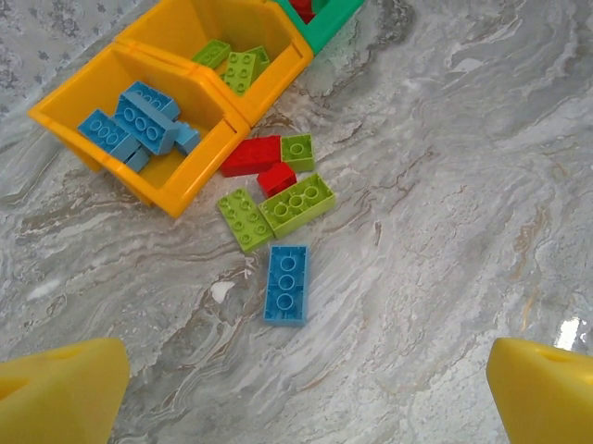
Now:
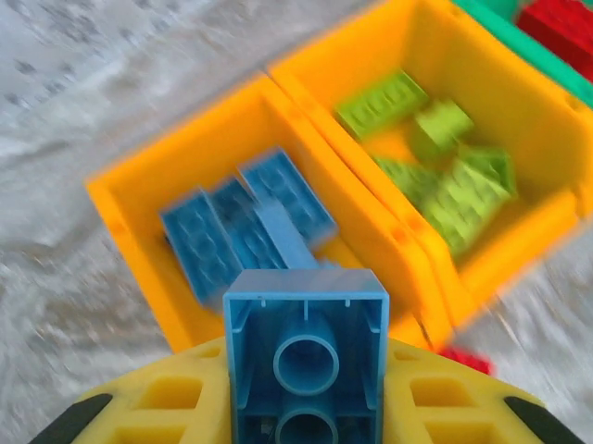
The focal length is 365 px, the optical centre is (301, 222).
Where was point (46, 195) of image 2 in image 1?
[9, 171]
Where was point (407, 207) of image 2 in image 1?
[192, 64]
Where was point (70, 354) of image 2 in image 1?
[47, 237]
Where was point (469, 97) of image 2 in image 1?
[235, 28]
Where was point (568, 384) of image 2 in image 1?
[331, 139]
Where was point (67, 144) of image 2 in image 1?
[15, 143]
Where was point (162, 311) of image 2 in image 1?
[82, 142]
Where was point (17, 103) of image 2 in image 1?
out of view
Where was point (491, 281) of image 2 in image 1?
[258, 93]
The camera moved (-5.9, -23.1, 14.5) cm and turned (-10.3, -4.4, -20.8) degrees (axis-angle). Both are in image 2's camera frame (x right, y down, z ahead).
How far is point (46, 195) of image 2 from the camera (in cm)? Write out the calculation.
Match in image 1: (9, 171)
Lens distortion: small
With the camera's turn undone = (9, 171) rotated by (10.3, 4.4, 20.8) degrees = (83, 9)
Shift in y = 9 − 195 = -186 px
Pixels from centre = 9 − 222 = -213 px
Depth = (focal length × move down − pixels from centre × move ahead) / shift = (365 × (-23.1) − (-213) × 14.5) / (-186) = (-8431.5 − (-3088.5)) / (-186) = -5343 / (-186) = 28.7 cm
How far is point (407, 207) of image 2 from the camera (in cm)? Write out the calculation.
Match in image 1: (192, 64)
Lens distortion: small
With the camera's turn undone = (192, 64) rotated by (10.3, 4.4, 20.8) degrees = (292, -45)
Shift in y = -45 − 207 = -252 px
Pixels from centre = -45 − 222 = -267 px
Depth = (focal length × move down − pixels from centre × move ahead) / shift = (365 × (-23.1) − (-267) × 14.5) / (-252) = (-8431.5 − (-3871.5)) / (-252) = -4560 / (-252) = 18.1 cm
